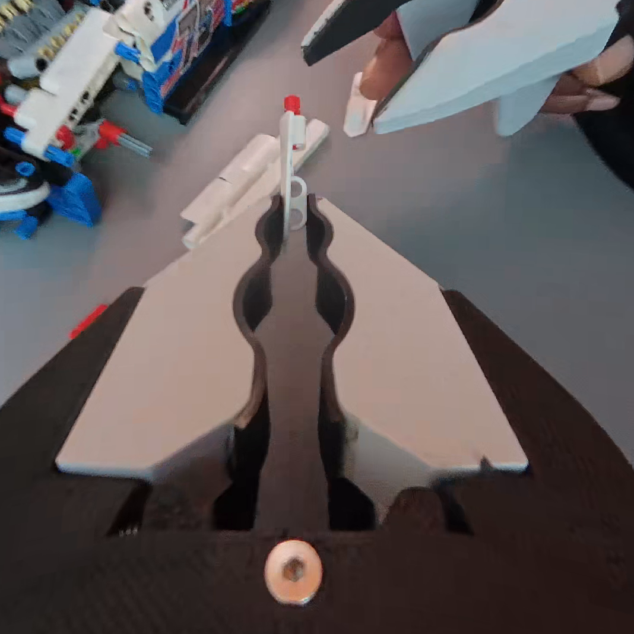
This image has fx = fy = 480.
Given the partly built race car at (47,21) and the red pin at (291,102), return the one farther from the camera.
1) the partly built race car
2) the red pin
1)
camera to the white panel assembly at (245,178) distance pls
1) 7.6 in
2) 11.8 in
1)
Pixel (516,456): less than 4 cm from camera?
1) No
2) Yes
1)
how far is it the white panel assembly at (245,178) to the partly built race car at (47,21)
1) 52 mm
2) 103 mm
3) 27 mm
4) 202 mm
2)
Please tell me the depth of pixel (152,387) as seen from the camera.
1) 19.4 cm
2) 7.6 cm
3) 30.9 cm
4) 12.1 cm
2)
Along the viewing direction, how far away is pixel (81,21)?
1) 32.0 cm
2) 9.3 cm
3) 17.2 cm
3)
